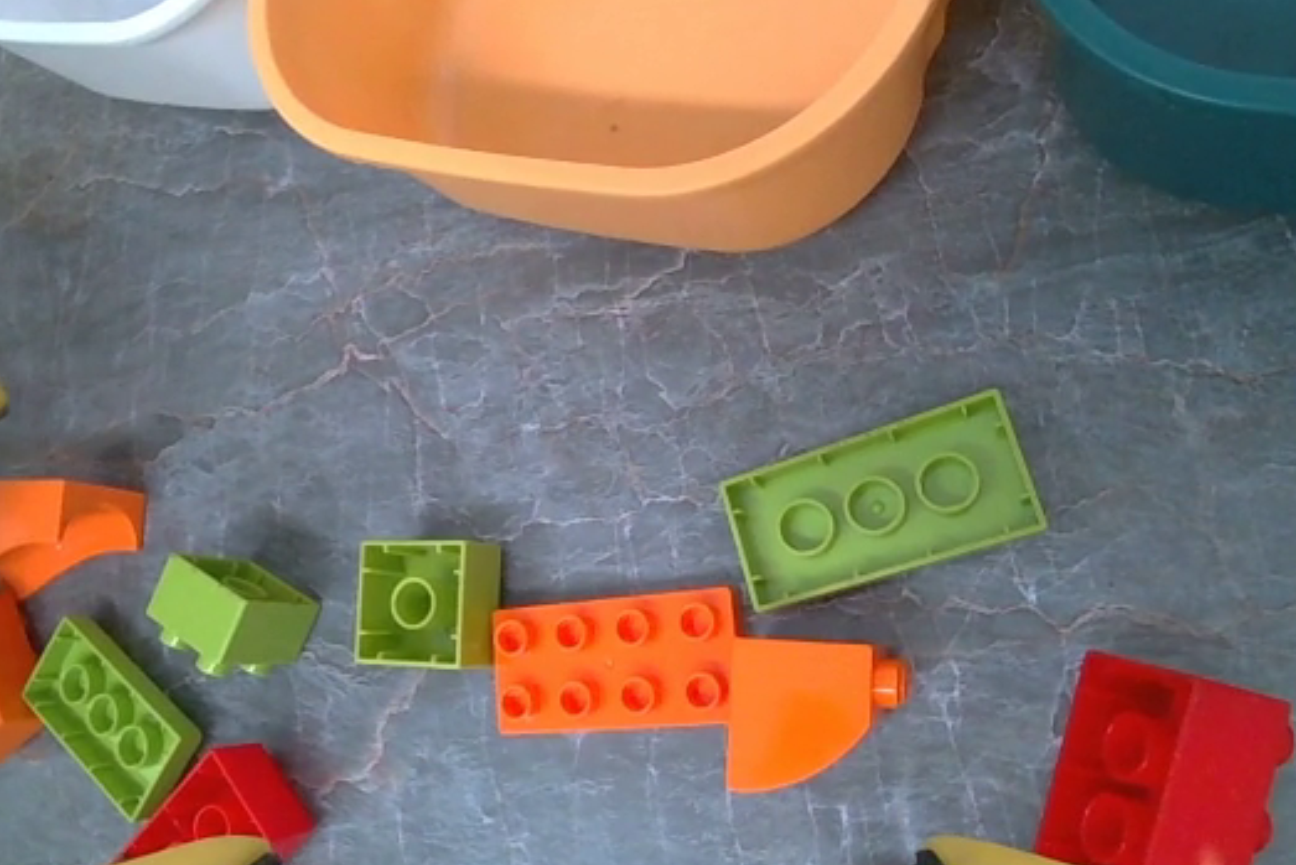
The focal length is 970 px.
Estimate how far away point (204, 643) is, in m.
0.259
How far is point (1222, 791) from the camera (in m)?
0.165
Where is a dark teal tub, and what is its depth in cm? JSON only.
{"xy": [1237, 23], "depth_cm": 20.3}
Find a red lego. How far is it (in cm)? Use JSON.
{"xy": [1170, 754], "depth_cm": 16.7}
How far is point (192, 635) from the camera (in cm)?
26.1
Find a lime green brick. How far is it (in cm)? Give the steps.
Position in the image: (427, 593)
Edge pixels: (357, 599), (496, 606)
Size in the image = √((496 − 357)² + (606 − 599)²) = 139 px
Physical size ≈ 3.6 cm
Distance = focal length × physical size ÷ size in the image = 970 × 3.6 ÷ 139 = 25.1 cm
